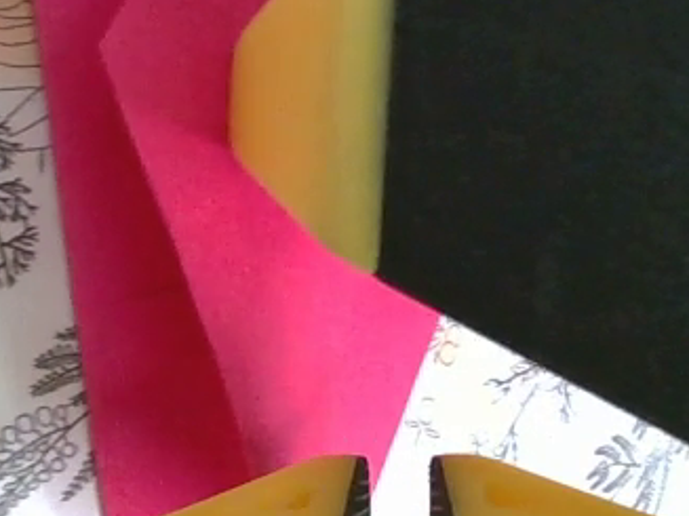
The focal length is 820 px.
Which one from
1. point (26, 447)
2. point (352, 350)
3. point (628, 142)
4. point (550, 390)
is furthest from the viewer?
point (550, 390)

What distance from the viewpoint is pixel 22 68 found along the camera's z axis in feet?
0.359

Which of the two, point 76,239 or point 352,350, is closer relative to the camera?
point 76,239

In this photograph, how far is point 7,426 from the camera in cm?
10.9

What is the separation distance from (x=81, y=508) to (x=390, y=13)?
81 millimetres

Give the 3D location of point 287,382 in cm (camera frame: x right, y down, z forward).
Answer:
(-0.9, 2.0, 13.9)

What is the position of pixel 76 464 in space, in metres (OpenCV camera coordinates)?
(-0.036, 0.028, 0.116)

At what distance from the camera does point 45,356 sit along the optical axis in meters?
0.112

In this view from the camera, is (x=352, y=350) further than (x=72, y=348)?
Yes

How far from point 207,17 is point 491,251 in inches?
2.82

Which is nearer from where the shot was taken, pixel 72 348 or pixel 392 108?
pixel 392 108

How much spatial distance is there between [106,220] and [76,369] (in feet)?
0.069

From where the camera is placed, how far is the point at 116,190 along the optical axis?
11.9 cm

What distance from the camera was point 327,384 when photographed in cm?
14.5

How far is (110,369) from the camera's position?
0.387 ft

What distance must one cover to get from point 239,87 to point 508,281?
51 mm

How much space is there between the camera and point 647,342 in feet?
0.215

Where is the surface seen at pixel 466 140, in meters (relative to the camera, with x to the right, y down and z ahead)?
(0.011, -0.010, 0.072)

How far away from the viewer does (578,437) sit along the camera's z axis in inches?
8.20

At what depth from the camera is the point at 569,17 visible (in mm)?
66

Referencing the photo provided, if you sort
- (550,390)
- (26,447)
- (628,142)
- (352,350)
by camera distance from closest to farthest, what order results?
(628,142), (26,447), (352,350), (550,390)
